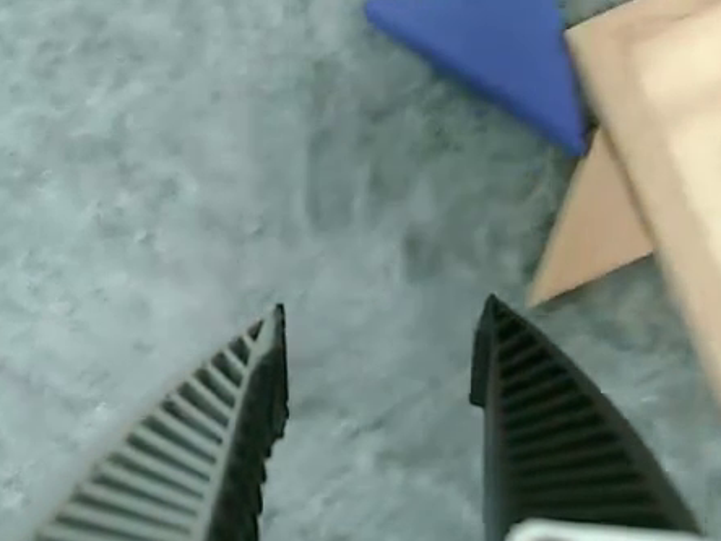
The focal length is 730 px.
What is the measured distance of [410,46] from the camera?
19.0 centimetres

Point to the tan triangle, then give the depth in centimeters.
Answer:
[588, 229], 18.8 centimeters

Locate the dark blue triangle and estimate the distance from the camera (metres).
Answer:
[499,41], 0.185 metres

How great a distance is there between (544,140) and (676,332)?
0.061 metres

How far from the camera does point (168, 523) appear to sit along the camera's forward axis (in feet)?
0.275

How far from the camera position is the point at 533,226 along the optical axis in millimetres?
195

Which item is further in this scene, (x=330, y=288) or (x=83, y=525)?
(x=330, y=288)

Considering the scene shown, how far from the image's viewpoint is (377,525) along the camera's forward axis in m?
0.200

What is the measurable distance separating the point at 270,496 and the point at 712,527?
4.62 inches

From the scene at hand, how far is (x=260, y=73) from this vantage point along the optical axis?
0.196m

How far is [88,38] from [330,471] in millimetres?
134

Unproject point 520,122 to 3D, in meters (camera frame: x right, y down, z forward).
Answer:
(0.043, -0.039, 0.194)

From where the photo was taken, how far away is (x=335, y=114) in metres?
0.195

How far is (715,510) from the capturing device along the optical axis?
0.197 metres

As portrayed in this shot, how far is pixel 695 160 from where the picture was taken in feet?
0.620

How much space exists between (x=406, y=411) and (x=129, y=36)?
0.126 meters

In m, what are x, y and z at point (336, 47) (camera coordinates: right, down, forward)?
(-0.006, -0.060, 0.195)

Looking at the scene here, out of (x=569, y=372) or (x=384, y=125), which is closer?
(x=569, y=372)

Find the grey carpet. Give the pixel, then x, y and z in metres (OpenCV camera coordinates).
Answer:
[90,140], at (-0.073, -0.035, 0.197)

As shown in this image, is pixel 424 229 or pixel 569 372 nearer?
pixel 569 372
